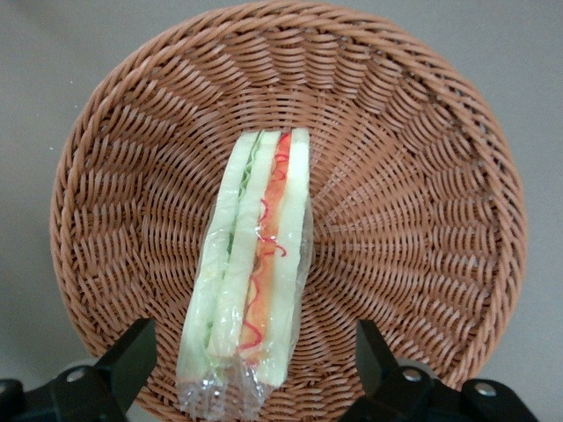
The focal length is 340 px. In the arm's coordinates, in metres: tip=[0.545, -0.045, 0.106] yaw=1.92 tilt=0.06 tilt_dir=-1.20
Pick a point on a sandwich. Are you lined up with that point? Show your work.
Sandwich: pixel (254, 264)
Spot straight below the gripper: (258, 324)
Offset right in the image ≈ -0.001 m
Offset up in the image ≈ 0.028 m
Image right, in the arm's axes = (cos(yaw), sin(yaw)) = (cos(1.92), sin(1.92)) = (-0.342, 0.940)
Image up, in the arm's axes = (-sin(yaw), cos(yaw)) = (-0.940, -0.342)
Move = offset right × image right + offset up × image up = -0.001 × (-0.342, 0.940) + 0.028 × (-0.940, -0.342) = (-0.026, -0.011) m
Target = tip + move = (0.545, -0.045) + (-0.026, -0.011) = (0.519, -0.056) m
Length of the move = √((-0.026)² + (-0.011)²) = 0.028 m
Lined up (within 0.02 m)? 0.028 ≥ 0.02, so no
